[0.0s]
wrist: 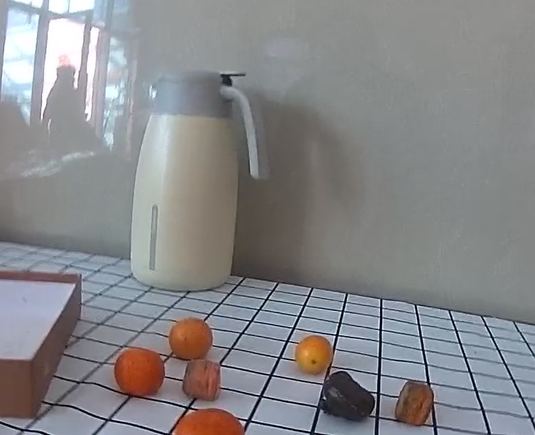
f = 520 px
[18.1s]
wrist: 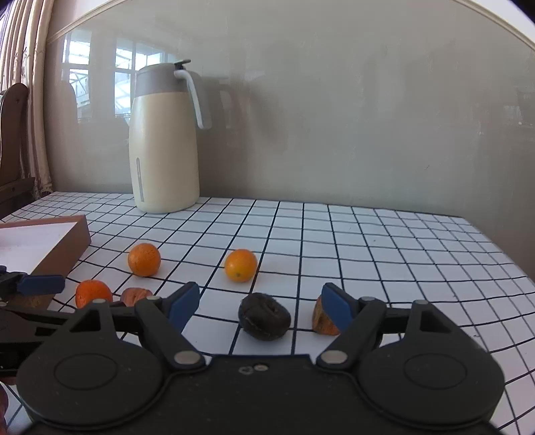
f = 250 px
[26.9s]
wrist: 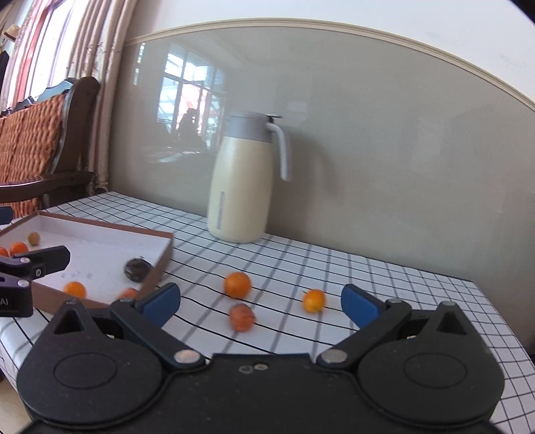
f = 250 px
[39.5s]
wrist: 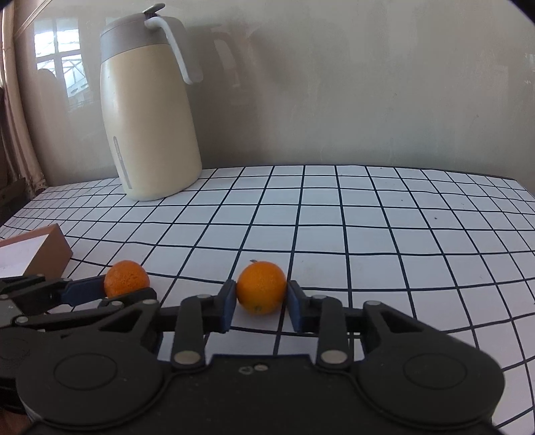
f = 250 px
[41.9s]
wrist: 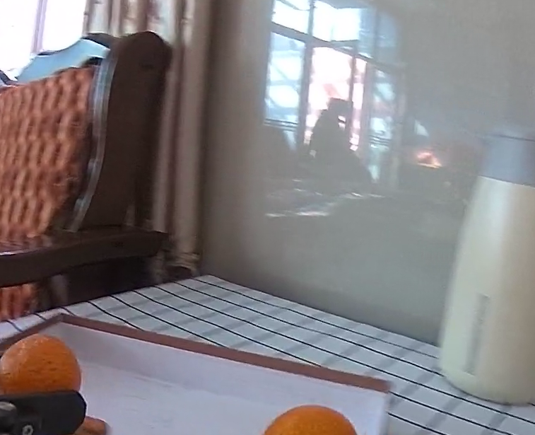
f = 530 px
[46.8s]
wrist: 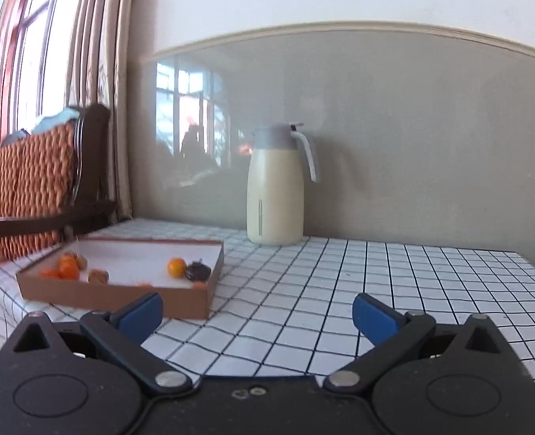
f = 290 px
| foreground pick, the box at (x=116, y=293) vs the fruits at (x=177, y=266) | box |
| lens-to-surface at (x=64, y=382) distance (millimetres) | 44 |
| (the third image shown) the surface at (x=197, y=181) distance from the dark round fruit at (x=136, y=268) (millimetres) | 398 |
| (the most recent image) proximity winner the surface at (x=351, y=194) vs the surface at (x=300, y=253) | surface at (x=300, y=253) |
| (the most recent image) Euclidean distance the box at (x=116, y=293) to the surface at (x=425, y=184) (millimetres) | 691 |
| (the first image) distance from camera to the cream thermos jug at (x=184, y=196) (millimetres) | 625 |
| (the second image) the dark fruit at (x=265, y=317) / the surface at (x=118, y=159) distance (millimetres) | 586 |
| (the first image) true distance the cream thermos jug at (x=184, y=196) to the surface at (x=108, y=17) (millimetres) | 365 |
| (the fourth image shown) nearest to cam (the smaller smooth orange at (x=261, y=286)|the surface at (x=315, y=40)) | smaller smooth orange at (x=261, y=286) |
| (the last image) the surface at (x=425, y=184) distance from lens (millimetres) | 653 |
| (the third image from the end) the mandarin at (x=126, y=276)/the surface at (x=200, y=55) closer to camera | mandarin at (x=126, y=276) |
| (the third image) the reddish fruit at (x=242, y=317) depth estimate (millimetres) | 275 |
